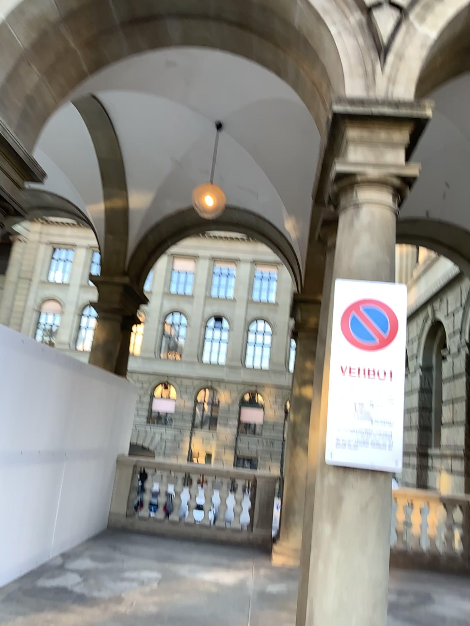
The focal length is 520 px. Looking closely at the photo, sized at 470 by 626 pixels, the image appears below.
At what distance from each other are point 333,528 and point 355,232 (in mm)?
1681

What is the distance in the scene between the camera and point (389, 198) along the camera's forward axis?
10.5 feet

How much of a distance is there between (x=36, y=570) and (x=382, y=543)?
3.61 metres

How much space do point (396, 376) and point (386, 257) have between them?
28.9 inches

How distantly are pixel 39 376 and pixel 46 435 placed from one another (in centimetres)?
61

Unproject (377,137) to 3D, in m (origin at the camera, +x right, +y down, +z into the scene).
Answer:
(0.89, -1.05, 3.24)

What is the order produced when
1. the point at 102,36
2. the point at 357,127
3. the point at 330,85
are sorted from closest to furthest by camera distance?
the point at 357,127, the point at 330,85, the point at 102,36

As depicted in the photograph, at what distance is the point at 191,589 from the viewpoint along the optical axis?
4.98 m

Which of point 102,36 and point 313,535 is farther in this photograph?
point 102,36

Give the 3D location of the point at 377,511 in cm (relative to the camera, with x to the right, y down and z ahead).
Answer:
(73, 104, 265)

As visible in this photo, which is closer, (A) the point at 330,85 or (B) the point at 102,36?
(A) the point at 330,85

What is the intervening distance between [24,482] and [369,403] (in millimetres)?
3315

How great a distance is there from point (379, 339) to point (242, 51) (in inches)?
113

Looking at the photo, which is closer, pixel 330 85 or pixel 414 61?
pixel 414 61

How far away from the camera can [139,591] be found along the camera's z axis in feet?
15.5

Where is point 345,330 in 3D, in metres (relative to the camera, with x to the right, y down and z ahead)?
(0.62, 0.13, 2.93)

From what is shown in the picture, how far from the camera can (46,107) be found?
14.6 ft

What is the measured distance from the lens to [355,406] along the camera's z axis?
2.81 meters

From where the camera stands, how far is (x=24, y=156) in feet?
13.8

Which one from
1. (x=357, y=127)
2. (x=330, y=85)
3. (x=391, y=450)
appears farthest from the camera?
(x=330, y=85)

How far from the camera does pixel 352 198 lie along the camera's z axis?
10.6ft

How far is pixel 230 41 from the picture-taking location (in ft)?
14.1

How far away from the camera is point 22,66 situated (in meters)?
3.98
